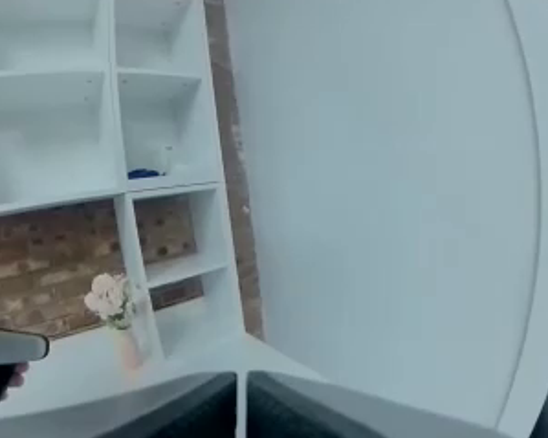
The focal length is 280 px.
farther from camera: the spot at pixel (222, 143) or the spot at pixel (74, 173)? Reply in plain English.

Between the spot at pixel (222, 143) and the spot at pixel (74, 173), the one lying at greater depth is the spot at pixel (222, 143).

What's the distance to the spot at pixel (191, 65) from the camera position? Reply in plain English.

The camera's distance to the spot at pixel (191, 65) comes out to 813 millimetres.

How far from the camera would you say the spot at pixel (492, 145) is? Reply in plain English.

The distance between the lens and the spot at pixel (492, 145) is 551 millimetres.

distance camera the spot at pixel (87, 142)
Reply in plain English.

The camera sees the spot at pixel (87, 142) at a depth of 747 millimetres.

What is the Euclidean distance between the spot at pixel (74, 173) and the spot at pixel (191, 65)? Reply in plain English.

The distance from the spot at pixel (74, 173) to the spot at pixel (191, 65) is 509 millimetres.

